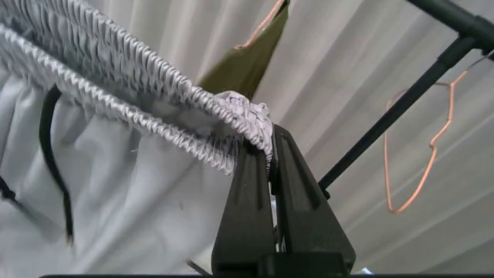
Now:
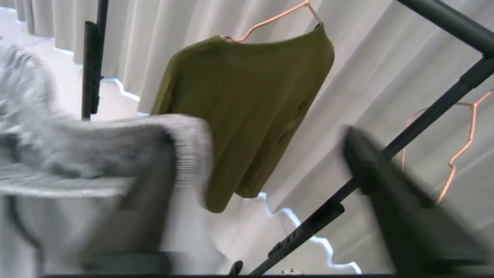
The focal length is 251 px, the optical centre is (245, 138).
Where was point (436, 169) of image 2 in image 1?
[418, 154]
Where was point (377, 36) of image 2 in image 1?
[357, 25]
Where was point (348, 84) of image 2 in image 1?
[331, 74]
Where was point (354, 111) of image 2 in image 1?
[338, 100]
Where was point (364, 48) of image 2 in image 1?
[345, 37]
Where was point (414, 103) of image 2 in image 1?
[396, 91]
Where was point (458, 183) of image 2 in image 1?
[439, 167]
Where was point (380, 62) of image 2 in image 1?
[362, 50]
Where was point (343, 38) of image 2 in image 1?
[325, 27]
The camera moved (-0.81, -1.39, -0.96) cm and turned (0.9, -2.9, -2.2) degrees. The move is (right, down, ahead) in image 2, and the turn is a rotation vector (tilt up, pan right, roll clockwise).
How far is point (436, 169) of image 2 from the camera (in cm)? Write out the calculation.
In image 1: (418, 154)
Lens distortion: small
Corrected for the turn = (418, 154) rotated by (-0.9, 2.9, 2.2) degrees = (437, 166)
Shift in y = 166 - 169 = -3 px, too small to triangulate
Depth ~ 99.3 cm
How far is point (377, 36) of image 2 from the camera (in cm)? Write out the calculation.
In image 1: (357, 25)
Lens distortion: small
Corrected for the turn = (357, 25) rotated by (-0.9, 2.9, 2.2) degrees = (376, 32)
Shift in y = 32 - 36 = -4 px, too small to triangulate
Depth ~ 89.3 cm
